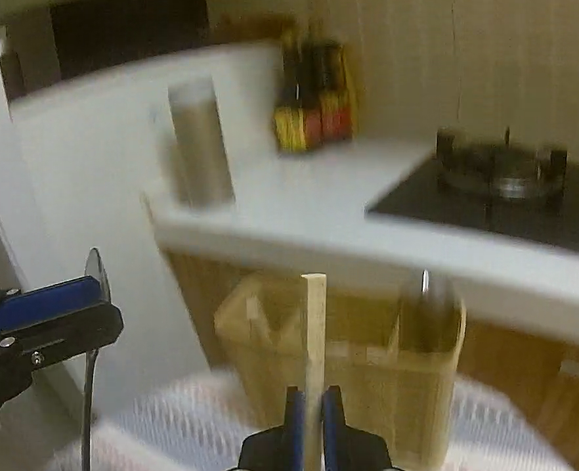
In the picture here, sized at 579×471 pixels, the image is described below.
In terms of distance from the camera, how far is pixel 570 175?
0.577m

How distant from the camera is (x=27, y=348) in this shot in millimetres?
125

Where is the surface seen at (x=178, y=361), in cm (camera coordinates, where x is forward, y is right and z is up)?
(72.4, -21.4, -23.4)

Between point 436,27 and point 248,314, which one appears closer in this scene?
point 248,314

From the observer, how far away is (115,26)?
84.8cm

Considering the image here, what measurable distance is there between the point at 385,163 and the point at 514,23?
0.437 meters

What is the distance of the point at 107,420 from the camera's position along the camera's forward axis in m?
0.411

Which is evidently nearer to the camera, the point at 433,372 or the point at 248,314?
the point at 433,372

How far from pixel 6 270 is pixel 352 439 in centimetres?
60.4

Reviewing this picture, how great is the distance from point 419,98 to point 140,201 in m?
0.643

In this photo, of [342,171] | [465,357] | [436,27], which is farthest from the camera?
[436,27]

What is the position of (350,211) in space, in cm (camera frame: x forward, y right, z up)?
(53.2, 8.0, 3.2)

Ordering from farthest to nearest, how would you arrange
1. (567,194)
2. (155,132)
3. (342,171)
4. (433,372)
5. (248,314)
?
1. (342,171)
2. (155,132)
3. (567,194)
4. (248,314)
5. (433,372)

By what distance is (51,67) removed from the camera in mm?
1020

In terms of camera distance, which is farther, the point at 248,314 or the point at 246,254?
the point at 246,254

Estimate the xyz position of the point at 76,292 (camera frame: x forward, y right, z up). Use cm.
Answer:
(17.5, -10.3, -2.4)

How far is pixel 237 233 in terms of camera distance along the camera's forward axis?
1.743 ft

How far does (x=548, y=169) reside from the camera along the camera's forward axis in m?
0.542

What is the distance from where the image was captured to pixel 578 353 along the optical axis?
12.80 inches

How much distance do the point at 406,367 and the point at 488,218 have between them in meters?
0.302

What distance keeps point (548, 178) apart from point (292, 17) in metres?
0.708

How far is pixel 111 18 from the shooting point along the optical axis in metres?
0.833

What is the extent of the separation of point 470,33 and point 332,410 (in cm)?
88.2
